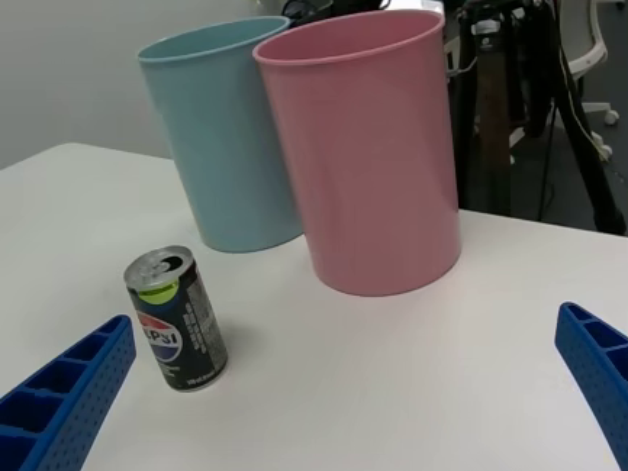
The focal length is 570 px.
Question: How long does the can measure from end to end, in centimetres?
Answer: 11.3

Question: Estimate the distance that separates the can at (179, 322) and the pink bin at (369, 161). Give it in centimetres.
Answer: 18.7

Question: How wide do my fingers need to spread to hold the can, in centimetres?
Answer: 5.2

Question: Could you check which is nearer to the camera, the pink bin at (369, 161) or the light blue bin at (216, 132)?
Answer: pink bin

